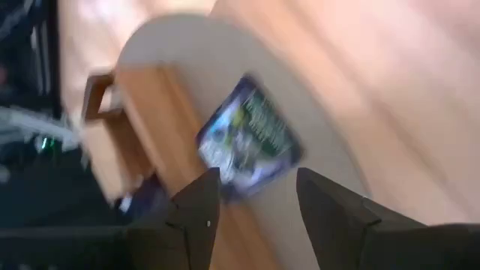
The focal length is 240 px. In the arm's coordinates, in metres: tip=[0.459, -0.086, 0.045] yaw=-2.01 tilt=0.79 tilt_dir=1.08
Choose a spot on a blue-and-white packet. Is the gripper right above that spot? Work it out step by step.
Blue-and-white packet: at (251, 139)
Where the gripper would land: (313, 151)
Offset right in the image ≈ -0.042 m
Offset up in the image ≈ -0.001 m
Image right, in the arm's axes = (cos(yaw), sin(yaw)) = (cos(-2.01), sin(-2.01)) = (-0.425, -0.905)
Image up, in the arm's axes = (-sin(yaw), cos(yaw)) = (0.905, -0.425)
Move = offset right × image right + offset up × image up = -0.042 × (-0.425, -0.905) + (-0.001) × (0.905, -0.425) = (0.017, 0.038) m
Goal = tip + move = (0.459, -0.086) + (0.017, 0.038) = (0.476, -0.048) m
Distance to move = √(0.017² + 0.038²) = 0.042 m
Lined up (within 0.02 m)? 0.042 ≥ 0.02, so no
